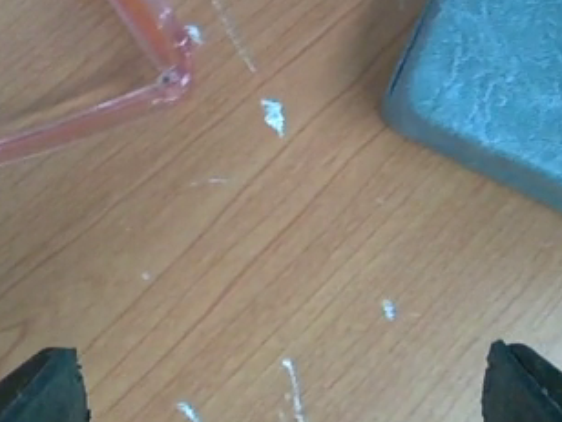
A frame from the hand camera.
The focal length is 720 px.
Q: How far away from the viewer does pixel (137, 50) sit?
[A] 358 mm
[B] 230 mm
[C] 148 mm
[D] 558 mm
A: B
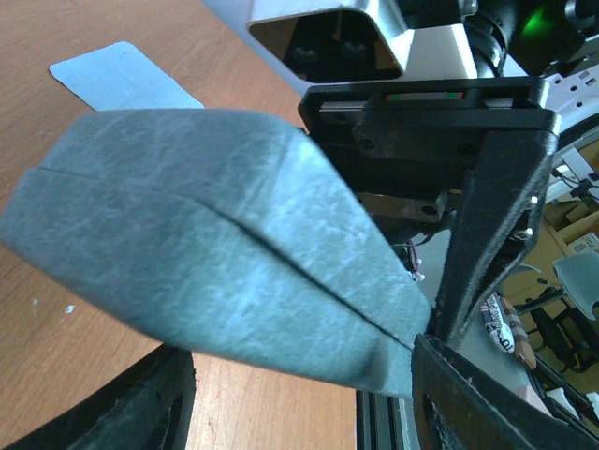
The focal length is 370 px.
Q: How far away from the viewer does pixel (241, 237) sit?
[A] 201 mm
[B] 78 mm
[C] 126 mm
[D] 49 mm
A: D
